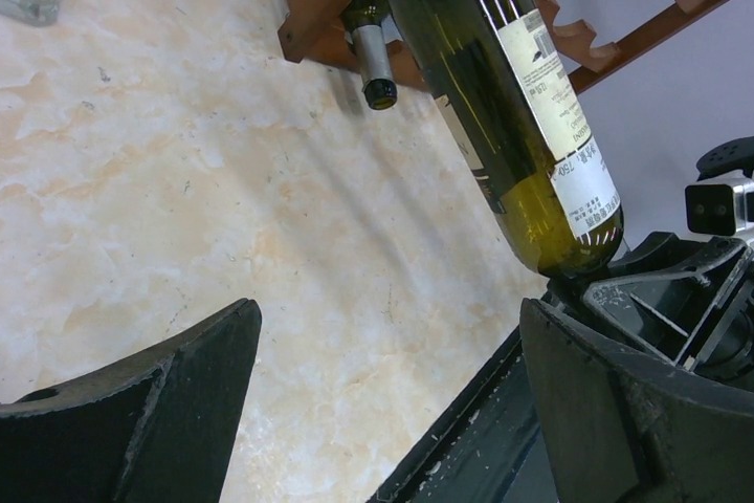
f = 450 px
**Question:** Which way is the bottle located at (x=478, y=41) from the fingertips, left or right, and how far?
A: 0.047 m right
B: 0.047 m left
**Answer:** A

**Question:** What's the approach-axis offset to the bottle located at (x=478, y=41) from the fingertips?
A: 0.159 m
B: 0.099 m
**Answer:** A

